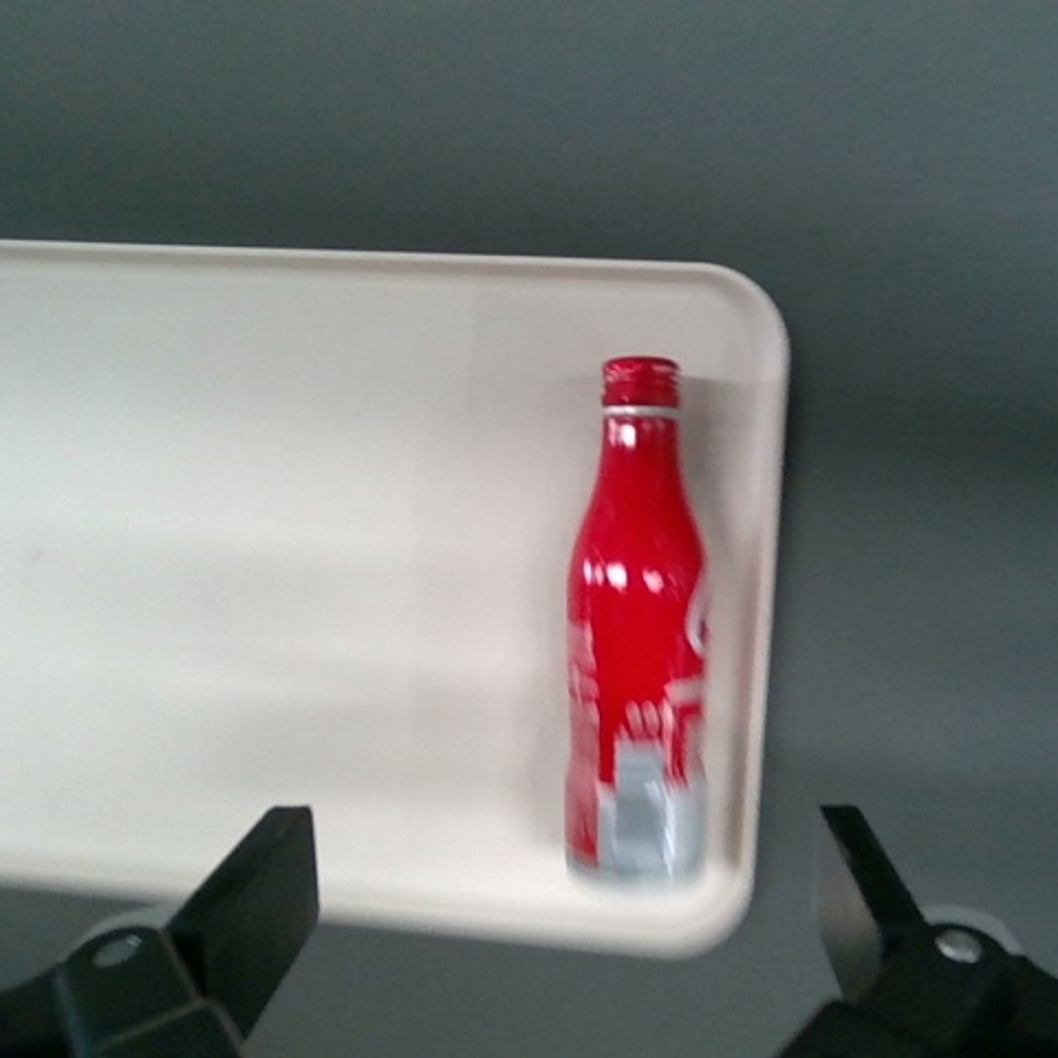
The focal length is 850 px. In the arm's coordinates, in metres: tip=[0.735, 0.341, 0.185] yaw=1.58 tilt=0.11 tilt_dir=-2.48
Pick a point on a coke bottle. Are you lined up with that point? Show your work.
Coke bottle: at (640, 642)
Going straight down, the gripper lands at: (615, 658)
Offset right in the image ≈ 0.009 m
Offset up in the image ≈ 0.006 m
Image right, in the arm's axes = (cos(yaw), sin(yaw)) = (cos(1.58), sin(1.58)) = (-0.009, 1.000)
Image up, in the arm's axes = (-sin(yaw), cos(yaw)) = (-1.000, -0.009)
Move = offset right · image right + offset up · image up = 0.009 · (-0.009, 1.000) + 0.006 · (-1.000, -0.009) = (-0.006, 0.009) m
New position = tip + move = (0.735, 0.341) + (-0.006, 0.009) = (0.729, 0.350) m
Distance to move = √((-0.006)² + 0.009²) = 0.011 m
Lined up (within 0.02 m)? 0.011 < 0.02, so yes
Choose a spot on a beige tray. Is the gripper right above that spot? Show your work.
Beige tray: at (225, 552)
Going straight down, the gripper lands at: (615, 658)
Offset right in the image ≈ -0.168 m
Offset up in the image ≈ 0.038 m
Image right, in the arm's axes = (cos(yaw), sin(yaw)) = (cos(1.58), sin(1.58)) = (-0.009, 1.000)
Image up, in the arm's axes = (-sin(yaw), cos(yaw)) = (-1.000, -0.009)
Move = offset right · image right + offset up · image up = -0.168 · (-0.009, 1.000) + 0.038 · (-1.000, -0.009) = (-0.036, -0.168) m
New position = tip + move = (0.735, 0.341) + (-0.036, -0.168) = (0.699, 0.173) m
Distance to move = √((-0.036)² + (-0.168)²) = 0.172 m
Lined up (within 0.02 m)? 0.172 ≥ 0.02, so no
